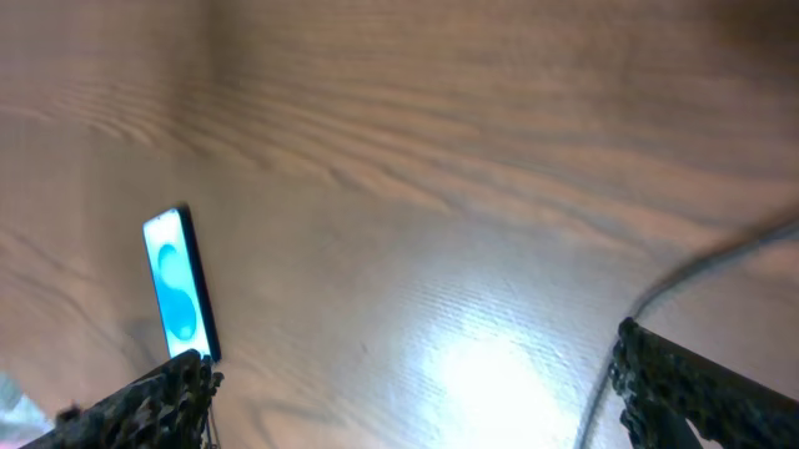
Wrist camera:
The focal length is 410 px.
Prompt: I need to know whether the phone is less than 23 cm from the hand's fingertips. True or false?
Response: false

